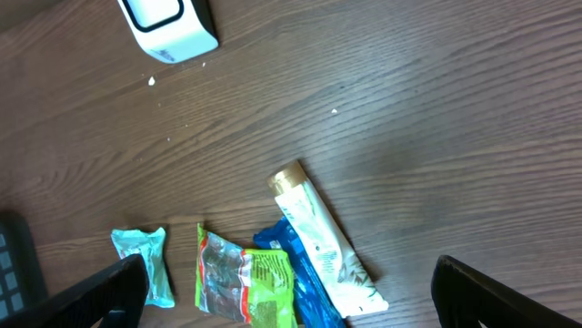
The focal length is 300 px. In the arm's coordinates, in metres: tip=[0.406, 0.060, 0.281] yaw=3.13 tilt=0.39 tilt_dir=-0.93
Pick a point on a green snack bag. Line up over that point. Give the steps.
Green snack bag: at (243, 276)
Spot straight below the gripper: (345, 164)
Offset right in the picture ≈ -0.123 m
Offset up in the picture ≈ -0.147 m
Picture right, in the arm's axes = (cos(yaw), sin(yaw)) = (cos(3.13), sin(3.13)) = (-1.000, 0.012)
Picture up, in the arm's axes = (-sin(yaw), cos(yaw)) = (-0.012, -1.000)
Move = offset right * picture right + offset up * picture up = -0.123 * (-1.000, 0.012) + (-0.147) * (-0.012, -1.000) = (0.125, 0.146) m
Target = tip + move = (0.406, 0.060) + (0.125, 0.146) = (0.531, 0.206) m
Distance to move = sqrt(0.125^2 + 0.146^2) = 0.192 m
Already lined up (within 0.02 m)? 0.192 >= 0.02, so no
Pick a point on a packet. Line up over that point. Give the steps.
Packet: at (134, 241)
Spot straight below the gripper: (345, 164)
Offset right in the picture ≈ -0.306 m
Offset up in the picture ≈ -0.127 m
Picture right, in the arm's axes = (cos(yaw), sin(yaw)) = (cos(3.13), sin(3.13)) = (-1.000, 0.012)
Picture up, in the arm's axes = (-sin(yaw), cos(yaw)) = (-0.012, -1.000)
Move = offset right * picture right + offset up * picture up = -0.306 * (-1.000, 0.012) + (-0.127) * (-0.012, -1.000) = (0.308, 0.123) m
Target = tip + move = (0.406, 0.060) + (0.308, 0.123) = (0.714, 0.183) m
Distance to move = sqrt(0.308^2 + 0.123^2) = 0.332 m
Already lined up (within 0.02 m)? 0.332 >= 0.02, so no
